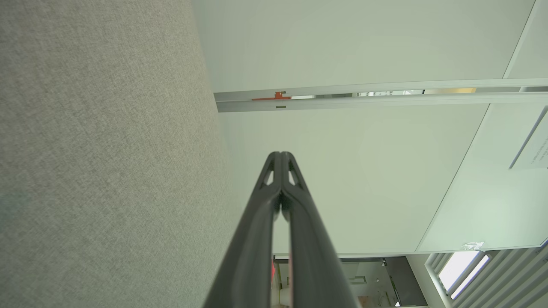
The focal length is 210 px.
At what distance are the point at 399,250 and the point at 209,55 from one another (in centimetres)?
136.8

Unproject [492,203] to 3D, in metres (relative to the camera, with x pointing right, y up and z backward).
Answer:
(1.040, -0.277, -0.949)

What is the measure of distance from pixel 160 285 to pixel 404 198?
1.034 m

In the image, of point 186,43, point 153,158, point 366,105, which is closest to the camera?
point 153,158

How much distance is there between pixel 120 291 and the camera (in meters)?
0.173

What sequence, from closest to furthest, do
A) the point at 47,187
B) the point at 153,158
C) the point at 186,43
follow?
the point at 47,187
the point at 153,158
the point at 186,43

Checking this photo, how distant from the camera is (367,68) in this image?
666 millimetres

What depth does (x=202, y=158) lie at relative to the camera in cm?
33.4

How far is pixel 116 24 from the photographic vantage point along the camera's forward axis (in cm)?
17.5

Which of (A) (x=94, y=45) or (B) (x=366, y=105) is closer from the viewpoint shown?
(A) (x=94, y=45)

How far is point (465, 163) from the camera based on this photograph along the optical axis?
85.1 centimetres

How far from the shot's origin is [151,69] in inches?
8.69

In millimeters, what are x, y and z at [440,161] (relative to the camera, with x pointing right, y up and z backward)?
(683, -63, -847)

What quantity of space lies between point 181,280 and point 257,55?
0.621 meters

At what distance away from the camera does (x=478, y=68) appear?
639 mm

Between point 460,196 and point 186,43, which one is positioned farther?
point 460,196

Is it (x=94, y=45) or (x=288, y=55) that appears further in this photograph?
(x=288, y=55)

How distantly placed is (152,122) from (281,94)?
560 millimetres

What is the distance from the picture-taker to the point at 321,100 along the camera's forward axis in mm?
739

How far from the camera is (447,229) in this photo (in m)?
1.058

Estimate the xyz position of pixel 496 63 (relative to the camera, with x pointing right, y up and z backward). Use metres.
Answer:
(0.700, 0.263, -0.625)

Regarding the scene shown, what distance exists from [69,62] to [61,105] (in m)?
0.032

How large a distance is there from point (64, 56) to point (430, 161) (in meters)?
1.070
